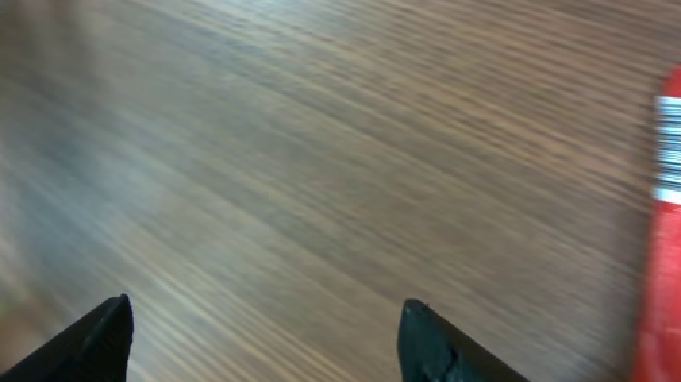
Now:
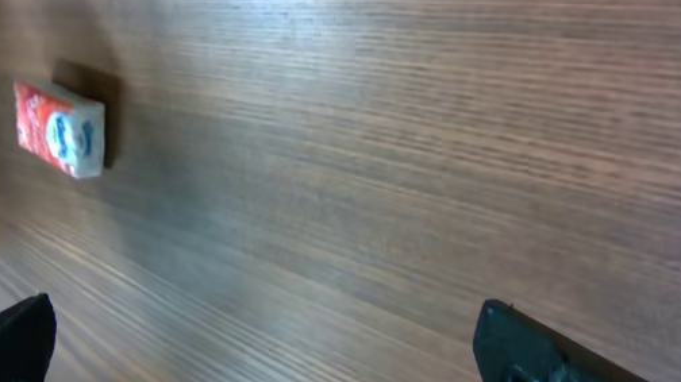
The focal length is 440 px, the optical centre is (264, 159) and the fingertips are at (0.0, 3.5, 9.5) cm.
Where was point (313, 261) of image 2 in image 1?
[248, 192]
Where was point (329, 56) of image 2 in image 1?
out of view
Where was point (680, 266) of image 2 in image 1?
[592, 252]
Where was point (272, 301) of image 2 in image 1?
[196, 226]
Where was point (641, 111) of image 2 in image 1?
[605, 100]
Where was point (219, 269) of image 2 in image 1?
[145, 183]
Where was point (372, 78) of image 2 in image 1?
[357, 12]
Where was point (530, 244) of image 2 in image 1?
[467, 211]
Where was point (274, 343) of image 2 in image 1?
[190, 269]
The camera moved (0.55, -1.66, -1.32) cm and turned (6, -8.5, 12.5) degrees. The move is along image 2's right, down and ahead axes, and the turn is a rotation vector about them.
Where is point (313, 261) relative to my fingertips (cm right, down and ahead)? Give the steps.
Same point in image 1: (248, 192)
Lens distortion: small
Without the rotation = (248, 192) rotated by (-6, 8.5, -12.5) degrees = (326, 235)
Disparity in y = 235 - 261 = -26 px
Pixels from centre = 235 - 159 = 76 px
Depth = (focal length * move down - pixels from centre * move ahead) / disparity = (440 * (-1.66) - 76 * (-1.32)) / (-26) = (-730.4 - (-100.32)) / (-26) = -630.08 / (-26) = 24.2 cm
Right of the camera = (x - centre x) * depth / focal length = (313 - 264) * 24.2 / 440 = 2.7 cm
Down from the camera = (y - centre y) * depth / focal length = (261 - 159) * 24.2 / 440 = 5.6 cm
Offset = (right, down, depth) - fingertips = (2.7, 5.6, 24.2) - (0.0, 3.5, 9.5) = (2.7, 2.1, 14.7) cm
Would closing now pinch that exact spot? no
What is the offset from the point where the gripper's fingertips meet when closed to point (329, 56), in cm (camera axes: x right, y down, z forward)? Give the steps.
Same point in image 1: out of view, so can't triangulate
Depth ≈ 20.4 cm
Right of the camera = (x - centre x) * depth / focal length = (329 - 264) * 20.4 / 440 = 3.0 cm
Down from the camera = (y - centre y) * depth / focal length = (56 - 159) * 20.4 / 440 = -4.8 cm
Offset = (right, down, depth) - fingertips = (3.0, -4.8, 20.4) - (0.0, 3.5, 9.5) = (3.0, -8.3, 10.9) cm
Would closing now pinch that exact spot? no
